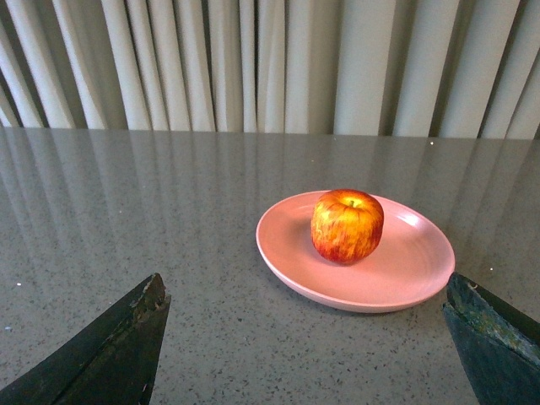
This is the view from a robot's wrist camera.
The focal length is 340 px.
I'm trying to tell which is farther from the camera, pixel [297, 283] or pixel [275, 65].
pixel [275, 65]

Pixel [213, 391] and pixel [180, 162]: which of them is farther from the lens?
pixel [180, 162]

What is the depth value of pixel [373, 235]? (Unit: cm) Leave out the unit.
30.9

Find which of pixel [190, 321] and pixel [221, 131] lies farther from the camera.
pixel [221, 131]

